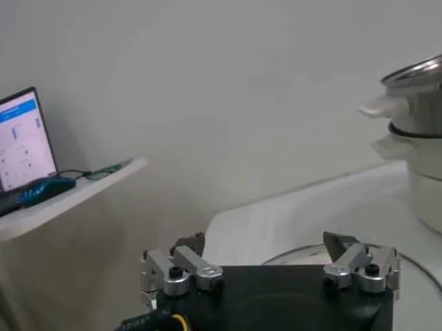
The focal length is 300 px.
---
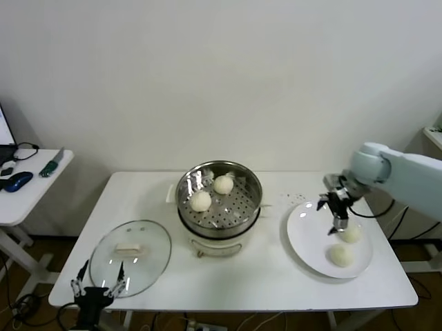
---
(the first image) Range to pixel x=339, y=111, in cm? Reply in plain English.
In camera coordinates, pixel x=339, y=111 has a depth of 67.8 centimetres.

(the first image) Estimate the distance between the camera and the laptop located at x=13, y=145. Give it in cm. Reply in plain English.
The depth of the laptop located at x=13, y=145 is 81.4 centimetres.

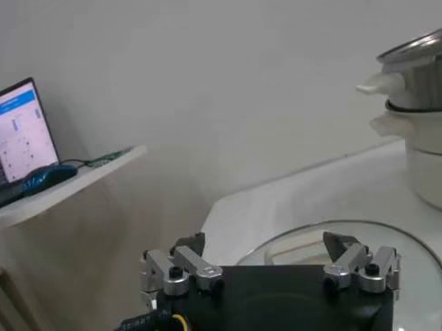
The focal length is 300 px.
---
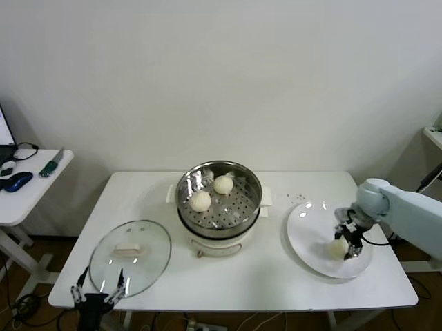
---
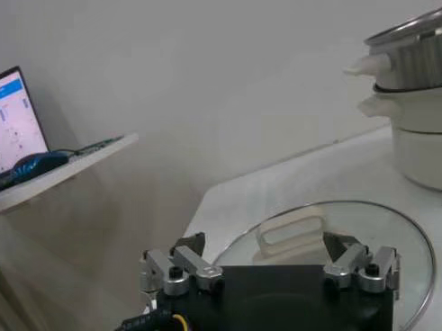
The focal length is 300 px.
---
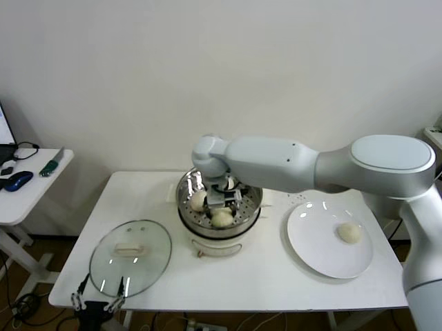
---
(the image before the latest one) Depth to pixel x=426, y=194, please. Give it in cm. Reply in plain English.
Measured from the camera, pixel x=426, y=194 is 37.7 centimetres away.

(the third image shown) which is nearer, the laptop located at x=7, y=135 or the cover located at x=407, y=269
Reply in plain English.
For the laptop located at x=7, y=135 versus the cover located at x=407, y=269, closer to the camera is the cover.

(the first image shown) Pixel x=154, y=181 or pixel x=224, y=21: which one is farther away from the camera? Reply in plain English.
In terms of distance to the camera, between pixel x=154, y=181 and pixel x=224, y=21 the larger belongs to pixel x=154, y=181.

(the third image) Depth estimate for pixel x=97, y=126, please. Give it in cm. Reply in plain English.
Pixel x=97, y=126 sits 84.0 centimetres from the camera.

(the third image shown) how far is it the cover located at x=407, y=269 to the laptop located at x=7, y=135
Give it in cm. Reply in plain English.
Taking depth into account, the cover located at x=407, y=269 and the laptop located at x=7, y=135 are 94.5 centimetres apart.

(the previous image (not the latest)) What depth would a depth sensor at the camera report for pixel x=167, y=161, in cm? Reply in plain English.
The depth at pixel x=167, y=161 is 83.2 centimetres.

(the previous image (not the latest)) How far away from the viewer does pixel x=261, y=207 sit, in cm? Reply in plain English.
The z-distance from the camera to pixel x=261, y=207 is 55.4 centimetres.

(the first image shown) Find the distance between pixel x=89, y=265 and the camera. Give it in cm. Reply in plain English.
Measured from the camera, pixel x=89, y=265 is 95.4 centimetres away.

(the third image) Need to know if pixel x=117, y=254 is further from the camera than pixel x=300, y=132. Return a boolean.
True

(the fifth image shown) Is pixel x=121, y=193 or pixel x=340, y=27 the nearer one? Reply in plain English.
Between pixel x=121, y=193 and pixel x=340, y=27, the one more in the foreground is pixel x=340, y=27.

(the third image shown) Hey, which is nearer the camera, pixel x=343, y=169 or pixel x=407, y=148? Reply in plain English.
Measured from the camera, the closer of pixel x=343, y=169 and pixel x=407, y=148 is pixel x=407, y=148.

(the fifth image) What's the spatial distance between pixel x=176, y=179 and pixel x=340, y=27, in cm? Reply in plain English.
The 3D distance between pixel x=176, y=179 and pixel x=340, y=27 comes to 55.9 centimetres.

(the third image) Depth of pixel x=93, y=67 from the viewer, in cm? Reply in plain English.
Along the camera's viewing axis, pixel x=93, y=67 is 79.2 centimetres out.

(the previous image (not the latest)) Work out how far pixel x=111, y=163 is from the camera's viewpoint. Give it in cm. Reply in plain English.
The camera is separated from pixel x=111, y=163 by 86.8 centimetres.

